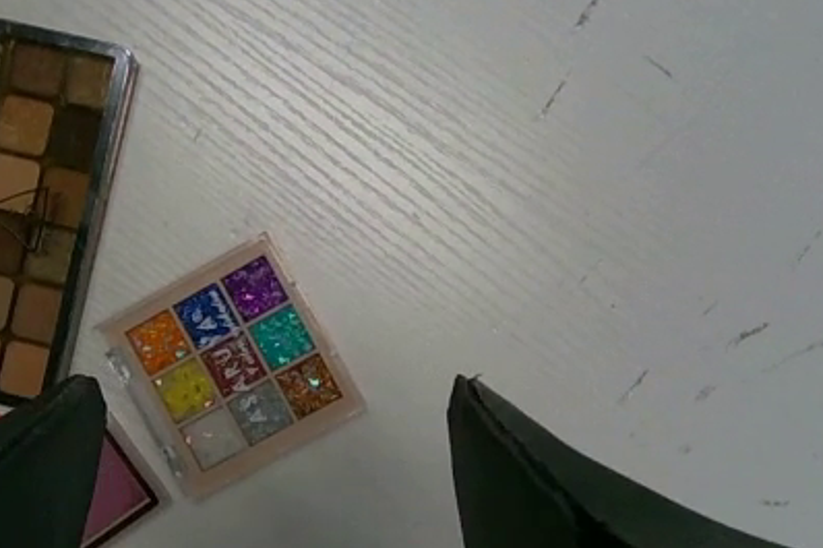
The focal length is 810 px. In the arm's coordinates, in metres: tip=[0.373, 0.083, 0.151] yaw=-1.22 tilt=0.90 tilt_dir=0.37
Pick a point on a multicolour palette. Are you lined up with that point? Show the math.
Multicolour palette: pixel (232, 369)
Where the gripper would land if lowered straight down: (299, 359)
Error right in the image ≈ -0.024 m
Error up in the image ≈ -0.003 m
Image right, in the arm's axes = (cos(yaw), sin(yaw)) = (cos(-1.22), sin(-1.22)) = (0.344, -0.939)
Image up, in the arm's axes = (-sin(yaw), cos(yaw)) = (0.939, 0.344)
Move = error right × image right + error up × image up = -0.024 × (0.344, -0.939) + (-0.003) × (0.939, 0.344) = (-0.011, 0.022) m
New position = tip + move = (0.373, 0.083) + (-0.011, 0.022) = (0.362, 0.105) m
Distance to move = √((-0.011)² + 0.022²) = 0.025 m
Lined up (within 0.02 m)? 0.025 ≥ 0.02, so no
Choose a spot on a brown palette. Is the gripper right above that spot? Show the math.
Brown palette: pixel (40, 149)
Where the gripper would land if lowered straight down: (299, 359)
Error right in the image ≈ -0.091 m
Error up in the image ≈ 0.073 m
Image right, in the arm's axes = (cos(yaw), sin(yaw)) = (cos(-1.22), sin(-1.22)) = (0.344, -0.939)
Image up, in the arm's axes = (-sin(yaw), cos(yaw)) = (0.939, 0.344)
Move = error right × image right + error up × image up = -0.091 × (0.344, -0.939) + 0.073 × (0.939, 0.344) = (0.037, 0.111) m
New position = tip + move = (0.373, 0.083) + (0.037, 0.111) = (0.410, 0.194) m
Distance to move = √(0.037² + 0.111²) = 0.117 m
Lined up (within 0.02 m)? 0.117 ≥ 0.02, so no
